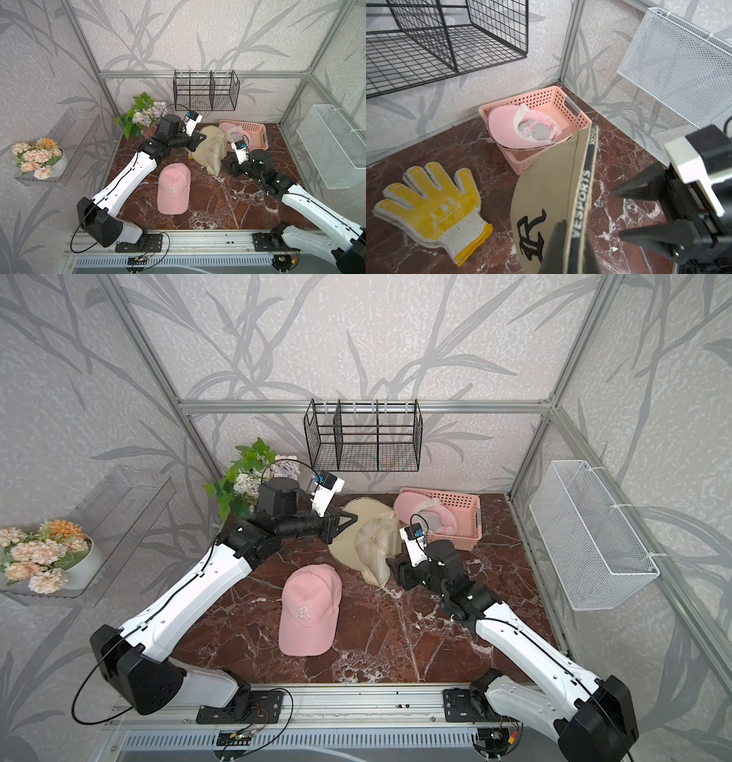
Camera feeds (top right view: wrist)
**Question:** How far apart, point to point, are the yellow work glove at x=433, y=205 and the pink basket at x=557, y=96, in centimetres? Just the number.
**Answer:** 47.7

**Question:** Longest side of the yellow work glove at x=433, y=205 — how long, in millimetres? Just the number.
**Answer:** 227

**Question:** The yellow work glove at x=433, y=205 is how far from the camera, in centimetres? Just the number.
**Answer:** 34.6

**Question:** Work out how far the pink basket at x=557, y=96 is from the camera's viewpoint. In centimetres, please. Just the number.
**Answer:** 63.2

